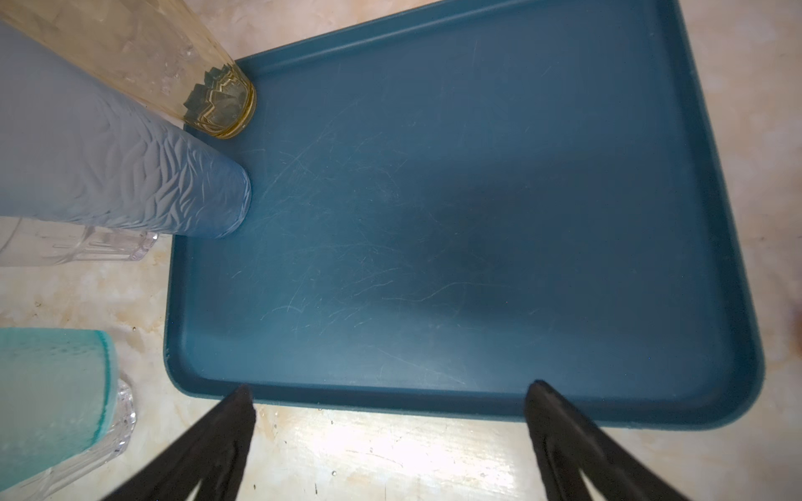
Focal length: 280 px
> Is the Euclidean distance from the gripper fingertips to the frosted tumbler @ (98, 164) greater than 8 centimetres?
yes
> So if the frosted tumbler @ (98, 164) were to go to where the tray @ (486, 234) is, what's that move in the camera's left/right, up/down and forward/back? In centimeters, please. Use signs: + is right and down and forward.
[20.8, 3.2, 4.5]
